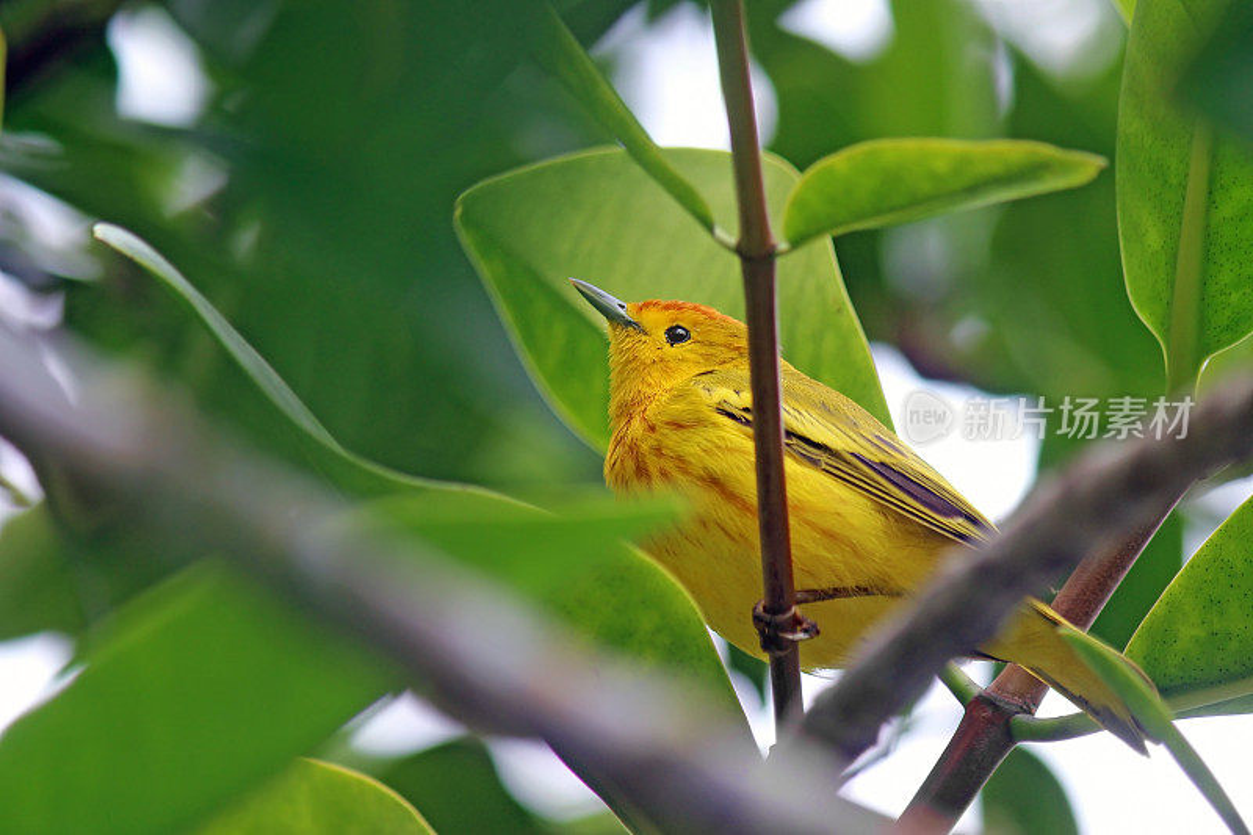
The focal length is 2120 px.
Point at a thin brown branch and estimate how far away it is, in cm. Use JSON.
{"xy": [1018, 691], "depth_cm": 34.7}
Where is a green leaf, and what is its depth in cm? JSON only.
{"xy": [635, 268], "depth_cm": 37.6}
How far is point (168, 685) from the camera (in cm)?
22.5
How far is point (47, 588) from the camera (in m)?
0.405
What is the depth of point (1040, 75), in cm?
43.0
